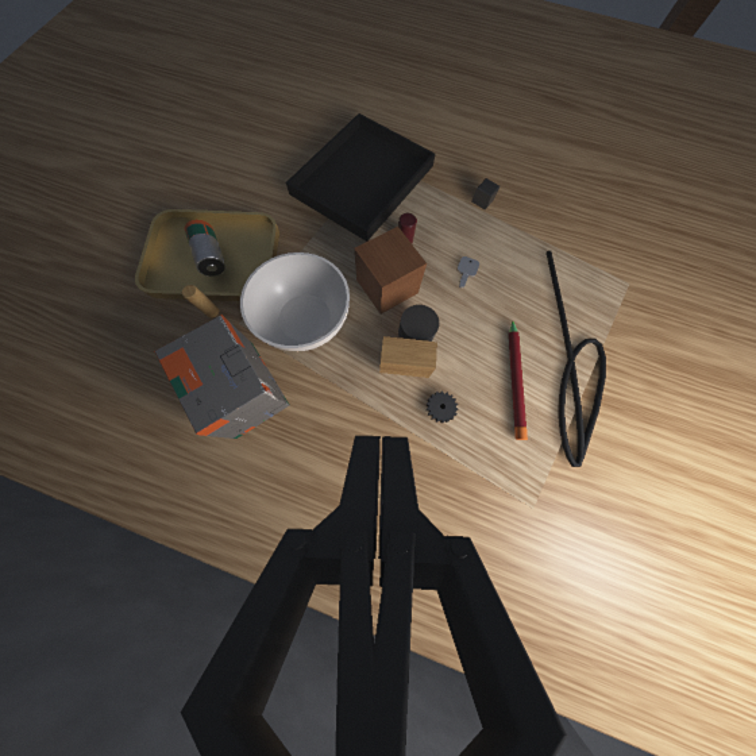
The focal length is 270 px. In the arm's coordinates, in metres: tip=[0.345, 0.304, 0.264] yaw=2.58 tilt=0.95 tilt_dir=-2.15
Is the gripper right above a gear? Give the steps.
Gear: pixel (446, 404)
Spot straight below the gripper: (374, 454)
Offset right in the picture ~ 0.079 m
Offset up in the picture ~ 0.059 m
Picture right, in the arm's axes = (cos(yaw), sin(yaw)) = (cos(2.58), sin(2.58)) = (-0.846, 0.533)
Picture up, in the arm's axes = (-sin(yaw), cos(yaw)) = (-0.533, -0.846)
Move = offset right * picture right + offset up * picture up = 0.079 * (-0.846, 0.533) + 0.059 * (-0.533, -0.846) = (-0.098, -0.008) m
New position = tip + move = (0.345, 0.304) + (-0.098, -0.008) = (0.247, 0.296) m
Distance to move = sqrt((-0.098)**2 + (-0.008)**2) = 0.098 m
Lined up (within 0.02 m)? 0.098 >= 0.02, so no
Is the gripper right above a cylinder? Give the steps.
Cylinder: pixel (419, 323)
Spot straight below the gripper: (374, 454)
Offset right in the picture ~ 0.044 m
Offset up in the picture ~ 0.148 m
Picture right, in the arm's axes = (cos(yaw), sin(yaw)) = (cos(2.58), sin(2.58)) = (-0.846, 0.533)
Picture up, in the arm's axes = (-sin(yaw), cos(yaw)) = (-0.533, -0.846)
Move = offset right * picture right + offset up * picture up = 0.044 * (-0.846, 0.533) + 0.148 * (-0.533, -0.846) = (-0.116, -0.102) m
New position = tip + move = (0.345, 0.304) + (-0.116, -0.102) = (0.229, 0.202) m
Distance to move = sqrt((-0.116)**2 + (-0.102)**2) = 0.154 m
Lined up (within 0.02 m)? 0.154 >= 0.02, so no
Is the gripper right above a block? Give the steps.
Block: pixel (408, 357)
Spot straight below the gripper: (374, 454)
Offset right in the picture ~ 0.031 m
Offset up in the picture ~ 0.102 m
Picture right, in the arm's axes = (cos(yaw), sin(yaw)) = (cos(2.58), sin(2.58)) = (-0.846, 0.533)
Picture up, in the arm's axes = (-sin(yaw), cos(yaw)) = (-0.533, -0.846)
Move = offset right * picture right + offset up * picture up = 0.031 * (-0.846, 0.533) + 0.102 * (-0.533, -0.846) = (-0.081, -0.070) m
New position = tip + move = (0.345, 0.304) + (-0.081, -0.070) = (0.264, 0.234) m
Distance to move = sqrt((-0.081)**2 + (-0.070)**2) = 0.107 m
Lined up (within 0.02 m)? 0.107 >= 0.02, so no
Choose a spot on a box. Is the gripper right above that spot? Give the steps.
Box: pixel (220, 380)
Spot straight below the gripper: (374, 454)
Offset right in the picture ~ -0.144 m
Offset up in the picture ~ 0.058 m
Picture right, in the arm's axes = (cos(yaw), sin(yaw)) = (cos(2.58), sin(2.58)) = (-0.846, 0.533)
Picture up, in the arm's axes = (-sin(yaw), cos(yaw)) = (-0.533, -0.846)
Move = offset right * picture right + offset up * picture up = -0.144 * (-0.846, 0.533) + 0.058 * (-0.533, -0.846) = (0.091, -0.126) m
New position = tip + move = (0.345, 0.304) + (0.091, -0.126) = (0.436, 0.178) m
Distance to move = sqrt(0.091**2 + (-0.126)**2) = 0.155 m
Lined up (within 0.02 m)? 0.155 >= 0.02, so no
